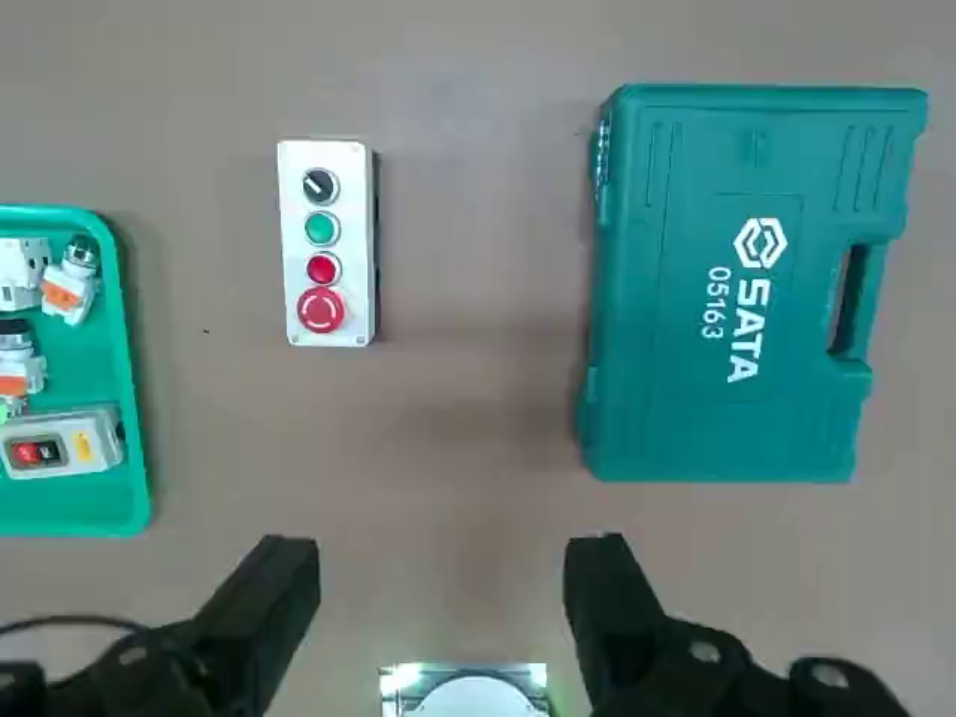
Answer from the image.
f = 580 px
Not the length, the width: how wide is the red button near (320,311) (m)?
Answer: 0.038 m
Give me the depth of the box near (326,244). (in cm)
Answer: 47.6 cm
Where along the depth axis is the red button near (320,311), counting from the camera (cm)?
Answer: 47.9 cm
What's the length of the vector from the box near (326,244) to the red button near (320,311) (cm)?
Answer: 5.6 cm
